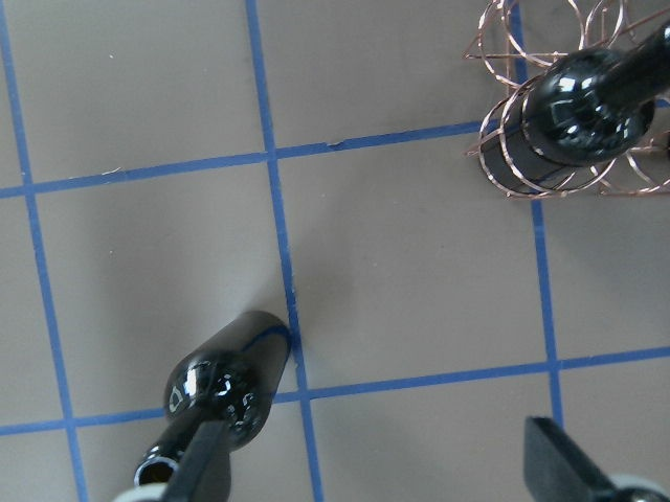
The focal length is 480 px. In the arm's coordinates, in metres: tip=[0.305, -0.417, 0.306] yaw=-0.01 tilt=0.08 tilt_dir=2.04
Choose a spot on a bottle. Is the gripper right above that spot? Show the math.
Bottle: pixel (587, 110)
Where the gripper would land: (362, 303)
Gap right in the picture ≈ 0.131 m
Gap up in the picture ≈ 0.134 m
Picture right, in the arm's axes = (cos(yaw), sin(yaw)) = (cos(-0.01), sin(-0.01)) = (1.000, -0.010)
Picture up, in the arm's axes = (-sin(yaw), cos(yaw)) = (0.010, 1.000)
Move = gap right × picture right + gap up × picture up = 0.131 × (1.000, -0.010) + 0.134 × (0.010, 1.000) = (0.132, 0.133) m
Target = tip + move = (0.305, -0.417) + (0.132, 0.133) = (0.437, -0.284) m
Length of the move = √(0.132² + 0.133²) = 0.187 m
Lined up (within 0.02 m)? 0.187 ≥ 0.02, so no
